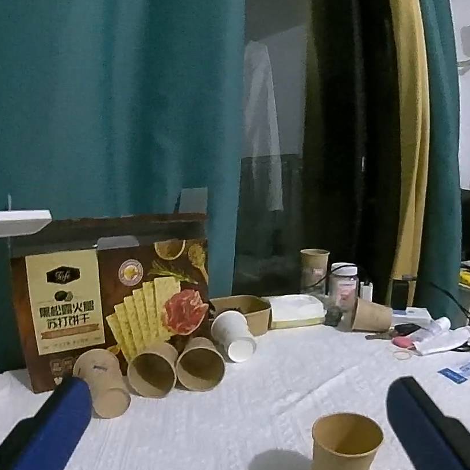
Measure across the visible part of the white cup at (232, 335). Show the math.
Real span: about 10.2 cm
Edges: (222, 311), (243, 361)
Span in the image = sqrt((243 - 222)^2 + (361 - 311)^2) = 54 px
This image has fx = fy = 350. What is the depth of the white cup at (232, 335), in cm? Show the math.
Distance = focal length * real span / span in the image = 350 * 10.2 / 54 = 66.1 cm
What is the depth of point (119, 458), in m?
0.365
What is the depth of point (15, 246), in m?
0.429
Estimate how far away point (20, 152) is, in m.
0.485
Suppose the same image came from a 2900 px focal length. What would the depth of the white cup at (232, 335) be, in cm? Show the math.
Distance = focal length * real span / span in the image = 2900 * 10.2 / 54 = 547.8 cm
